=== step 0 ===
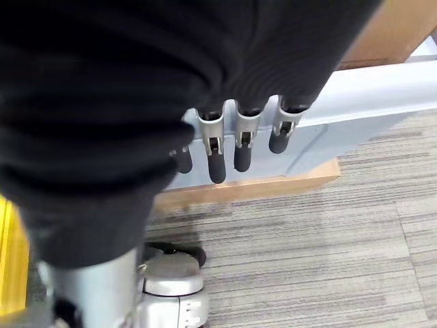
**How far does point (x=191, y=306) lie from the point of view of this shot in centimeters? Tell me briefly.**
The camera is 27.9cm from point (x=191, y=306).

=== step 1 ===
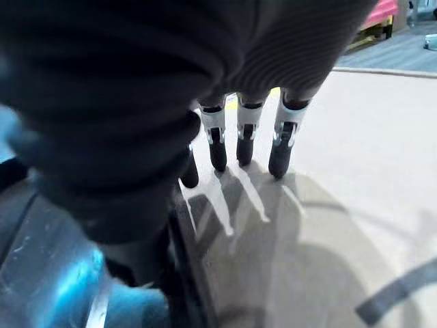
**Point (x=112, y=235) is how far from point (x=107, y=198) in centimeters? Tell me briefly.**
It's about 1.6cm.

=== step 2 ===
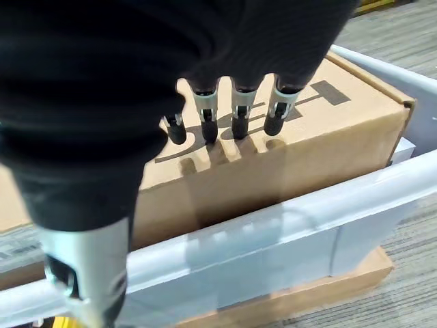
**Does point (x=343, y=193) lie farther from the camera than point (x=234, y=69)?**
Yes.

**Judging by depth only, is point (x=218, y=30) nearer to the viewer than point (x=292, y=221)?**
Yes.

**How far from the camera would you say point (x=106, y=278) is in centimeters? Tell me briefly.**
Looks like 7.7cm.

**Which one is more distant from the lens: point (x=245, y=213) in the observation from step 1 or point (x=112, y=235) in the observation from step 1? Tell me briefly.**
Point (x=245, y=213) in the observation from step 1 is deeper.

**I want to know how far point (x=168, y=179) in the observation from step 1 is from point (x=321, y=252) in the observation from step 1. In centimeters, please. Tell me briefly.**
~7.2cm

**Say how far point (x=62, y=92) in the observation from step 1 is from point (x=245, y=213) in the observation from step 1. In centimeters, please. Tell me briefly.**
I'd say 10.4cm.

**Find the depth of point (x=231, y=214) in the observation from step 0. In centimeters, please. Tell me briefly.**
Point (x=231, y=214) in the observation from step 0 sits about 53.9cm away.

